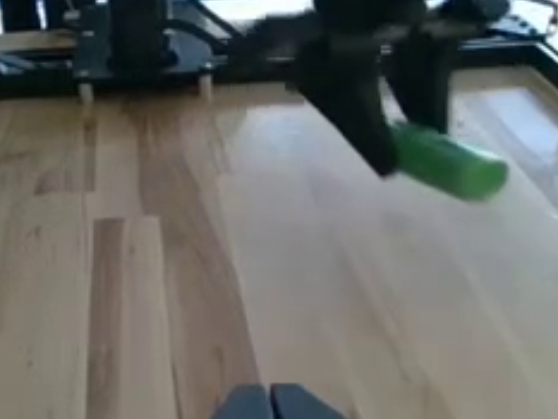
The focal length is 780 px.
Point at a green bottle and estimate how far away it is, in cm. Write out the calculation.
Position in the image: (463, 171)
Endpoints: (395, 143), (501, 187)
Size in pixels = sqrt((501 - 395)**2 + (187 - 143)**2) = 115 px
Physical size ~ 6.4 cm
Distance = focal length * physical size / size in pixels = 780 * 6.4 / 115 = 43.4 cm
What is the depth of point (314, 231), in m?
0.509
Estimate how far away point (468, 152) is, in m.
0.438
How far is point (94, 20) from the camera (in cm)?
79.2
